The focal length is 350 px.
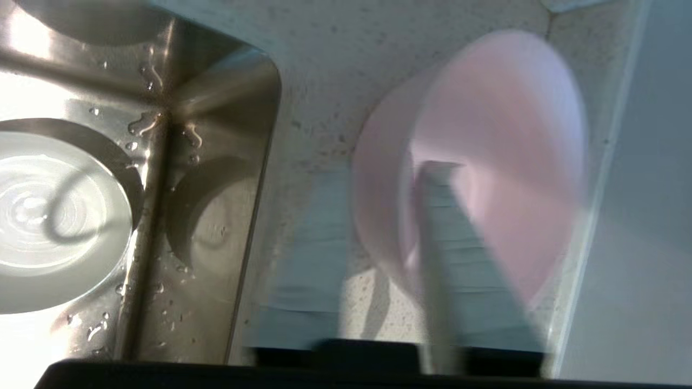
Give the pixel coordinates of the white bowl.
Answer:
[48, 216]

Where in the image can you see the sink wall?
(161, 161)

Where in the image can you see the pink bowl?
(508, 125)

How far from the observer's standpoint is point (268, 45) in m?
0.15
